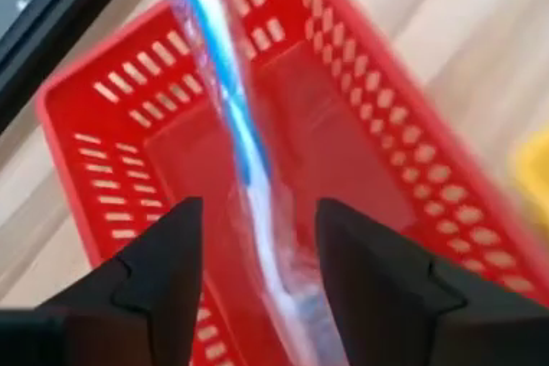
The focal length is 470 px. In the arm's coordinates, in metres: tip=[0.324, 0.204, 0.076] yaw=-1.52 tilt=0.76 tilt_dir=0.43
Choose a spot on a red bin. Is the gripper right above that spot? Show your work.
Red bin: pixel (360, 152)
Where the gripper would land: (305, 250)
Gap right in the image ≈ 0.021 m
Gap up in the image ≈ 0.039 m
Image right, in the arm's axes = (cos(yaw), sin(yaw)) = (cos(-1.52), sin(-1.52)) = (0.051, -0.999)
Image up, in the arm's axes = (-sin(yaw), cos(yaw)) = (0.999, 0.051)
Move = gap right * image right + gap up * image up = 0.021 * (0.051, -0.999) + 0.039 * (0.999, 0.051) = (0.040, -0.019) m
New position = tip + move = (0.324, 0.204) + (0.040, -0.019) = (0.364, 0.185) m
Distance to move = sqrt(0.040^2 + (-0.019)^2) = 0.044 m
Lined up (within 0.02 m)? 0.044 >= 0.02, so no
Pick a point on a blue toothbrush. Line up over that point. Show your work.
Blue toothbrush: pixel (238, 128)
Where the gripper would land: (305, 250)
Gap right in the image ≈ -0.015 m
Gap up in the image ≈ 0.037 m
Image right, in the arm's axes = (cos(yaw), sin(yaw)) = (cos(-1.52), sin(-1.52)) = (0.051, -0.999)
Image up, in the arm's axes = (-sin(yaw), cos(yaw)) = (0.999, 0.051)
Move = gap right * image right + gap up * image up = -0.015 * (0.051, -0.999) + 0.037 * (0.999, 0.051) = (0.036, 0.017) m
New position = tip + move = (0.324, 0.204) + (0.036, 0.017) = (0.360, 0.221) m
Distance to move = sqrt(0.036^2 + 0.017^2) = 0.040 m
Lined up before the move (within 0.02 m)? 0.040 >= 0.02, so no
